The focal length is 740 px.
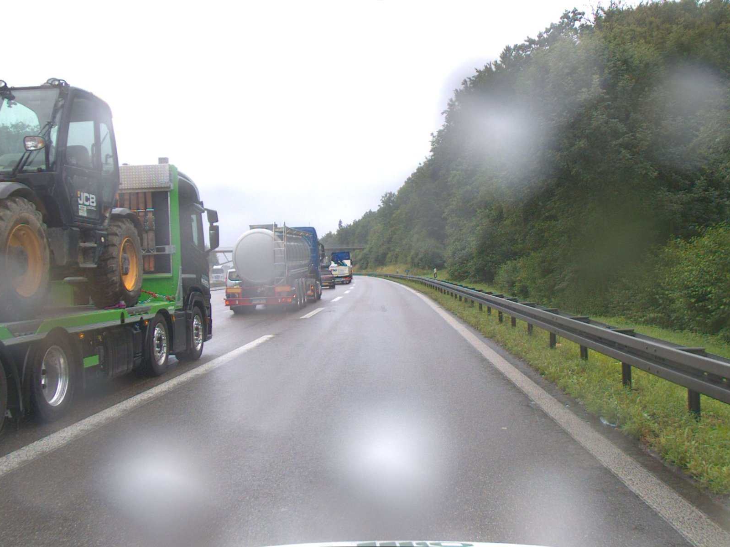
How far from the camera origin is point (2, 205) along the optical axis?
6.93 metres

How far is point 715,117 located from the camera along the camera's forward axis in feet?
50.4

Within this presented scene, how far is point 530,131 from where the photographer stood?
27519mm

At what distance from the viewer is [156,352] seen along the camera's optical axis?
34.5ft

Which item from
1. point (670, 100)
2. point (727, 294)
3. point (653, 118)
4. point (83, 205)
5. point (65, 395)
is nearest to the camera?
point (65, 395)

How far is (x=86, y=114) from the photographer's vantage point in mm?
9282

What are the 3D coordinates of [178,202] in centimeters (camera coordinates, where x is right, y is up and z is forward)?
(-298, 109, 1179)

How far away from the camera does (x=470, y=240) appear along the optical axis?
63.0 meters

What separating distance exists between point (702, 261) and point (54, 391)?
15.1 meters

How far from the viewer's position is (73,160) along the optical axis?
9.09 metres

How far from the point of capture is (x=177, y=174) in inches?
463

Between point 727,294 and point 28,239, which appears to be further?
point 727,294

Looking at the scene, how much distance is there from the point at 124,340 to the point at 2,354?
3131 millimetres

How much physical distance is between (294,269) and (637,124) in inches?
544

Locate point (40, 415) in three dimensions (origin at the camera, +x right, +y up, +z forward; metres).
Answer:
(-3.13, -1.31, 7.18)

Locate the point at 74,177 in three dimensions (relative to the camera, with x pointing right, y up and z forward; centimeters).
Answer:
(-344, 108, 876)

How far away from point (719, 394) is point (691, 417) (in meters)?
0.86

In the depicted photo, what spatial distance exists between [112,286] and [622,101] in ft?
71.1

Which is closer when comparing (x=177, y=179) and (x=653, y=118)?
(x=177, y=179)

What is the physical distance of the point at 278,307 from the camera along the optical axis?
31.9 m

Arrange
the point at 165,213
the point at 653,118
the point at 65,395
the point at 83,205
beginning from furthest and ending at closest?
the point at 653,118 > the point at 165,213 > the point at 83,205 > the point at 65,395

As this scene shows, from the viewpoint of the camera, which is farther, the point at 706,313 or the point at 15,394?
the point at 706,313

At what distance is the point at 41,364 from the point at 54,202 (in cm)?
166
